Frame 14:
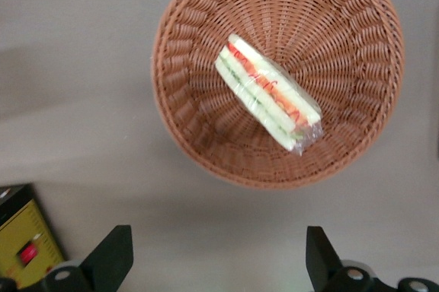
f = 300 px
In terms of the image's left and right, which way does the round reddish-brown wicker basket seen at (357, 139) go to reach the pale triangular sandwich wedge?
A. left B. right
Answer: A
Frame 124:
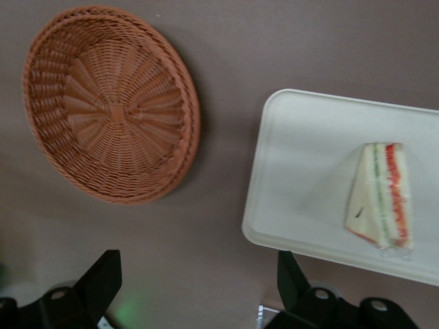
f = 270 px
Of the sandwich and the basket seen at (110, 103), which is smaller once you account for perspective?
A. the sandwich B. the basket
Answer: A
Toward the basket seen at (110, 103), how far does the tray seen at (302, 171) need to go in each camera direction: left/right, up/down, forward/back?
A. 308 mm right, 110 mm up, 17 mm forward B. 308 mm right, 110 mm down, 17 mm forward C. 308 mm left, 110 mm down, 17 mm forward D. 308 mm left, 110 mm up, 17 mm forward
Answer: D
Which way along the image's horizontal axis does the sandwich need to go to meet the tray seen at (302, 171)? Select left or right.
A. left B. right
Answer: A
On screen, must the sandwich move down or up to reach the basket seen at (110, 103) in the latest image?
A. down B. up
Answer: B
